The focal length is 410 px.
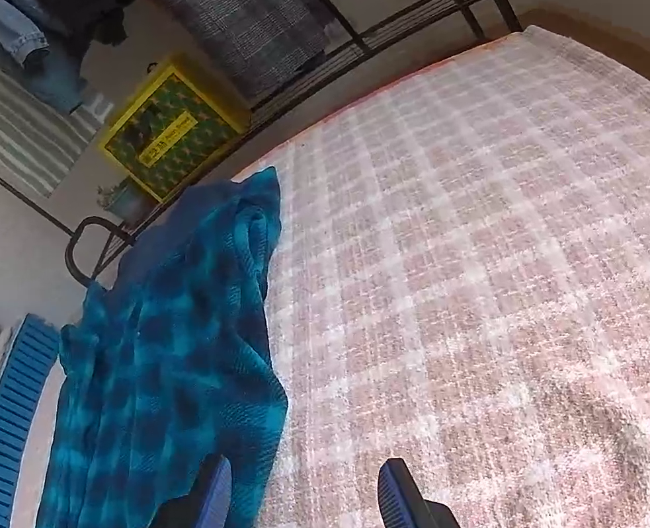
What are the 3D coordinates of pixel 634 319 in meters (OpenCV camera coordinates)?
(0.152, 0.016, 0.156)

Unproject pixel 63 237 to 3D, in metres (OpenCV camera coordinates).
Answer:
(-1.211, -0.190, 1.640)

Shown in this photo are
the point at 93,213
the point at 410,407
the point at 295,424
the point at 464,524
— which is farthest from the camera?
the point at 93,213

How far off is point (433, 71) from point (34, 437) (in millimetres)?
948

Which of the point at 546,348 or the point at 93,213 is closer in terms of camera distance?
the point at 546,348

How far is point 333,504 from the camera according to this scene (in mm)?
179

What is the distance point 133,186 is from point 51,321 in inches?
56.72

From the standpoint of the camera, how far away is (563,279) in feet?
0.634

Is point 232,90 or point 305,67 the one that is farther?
point 232,90

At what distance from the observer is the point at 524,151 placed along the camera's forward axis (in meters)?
0.274

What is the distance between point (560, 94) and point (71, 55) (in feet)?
3.062

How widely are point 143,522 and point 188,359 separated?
131 millimetres

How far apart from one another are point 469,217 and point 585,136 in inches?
4.77

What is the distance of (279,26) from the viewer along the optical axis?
0.765 m

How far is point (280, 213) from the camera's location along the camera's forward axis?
404 mm

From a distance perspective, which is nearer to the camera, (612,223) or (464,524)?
(464,524)

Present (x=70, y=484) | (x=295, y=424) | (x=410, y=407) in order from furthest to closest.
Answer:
(x=70, y=484)
(x=295, y=424)
(x=410, y=407)

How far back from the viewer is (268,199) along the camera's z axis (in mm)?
397

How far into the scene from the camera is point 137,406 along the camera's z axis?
0.974 feet

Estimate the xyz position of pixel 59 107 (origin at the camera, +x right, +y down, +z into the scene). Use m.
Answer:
(-0.570, -0.392, 0.726)

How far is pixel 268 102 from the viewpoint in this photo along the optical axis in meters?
1.073

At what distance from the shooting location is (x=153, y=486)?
0.769 ft

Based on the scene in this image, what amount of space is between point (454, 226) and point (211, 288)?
0.607 ft
